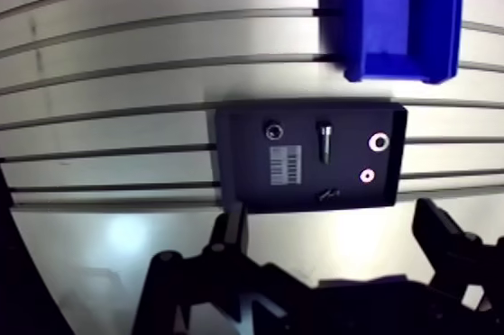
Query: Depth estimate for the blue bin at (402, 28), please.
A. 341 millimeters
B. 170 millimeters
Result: A
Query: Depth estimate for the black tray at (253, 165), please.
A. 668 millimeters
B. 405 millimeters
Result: B
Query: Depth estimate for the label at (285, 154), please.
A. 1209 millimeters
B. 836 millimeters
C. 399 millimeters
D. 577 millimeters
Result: C
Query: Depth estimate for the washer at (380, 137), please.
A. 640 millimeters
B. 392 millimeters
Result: B
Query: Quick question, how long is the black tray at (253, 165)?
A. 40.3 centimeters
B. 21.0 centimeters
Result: B
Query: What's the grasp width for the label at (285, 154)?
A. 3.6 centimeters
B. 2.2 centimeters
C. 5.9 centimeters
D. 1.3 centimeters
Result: A
